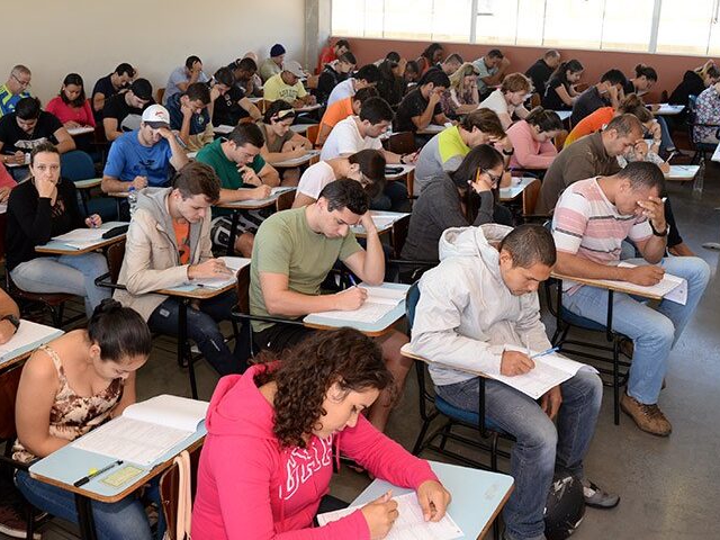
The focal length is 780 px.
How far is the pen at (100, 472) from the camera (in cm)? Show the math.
Edges: (74, 486), (120, 460)
Physical span across the line of sight ≈ 15.0 cm
Apparent span = √((120 - 74)² + (486 - 460)²) = 53 px
Depth = focal length × physical span / apparent span = 780 × 15.0 / 53 = 220.8 cm
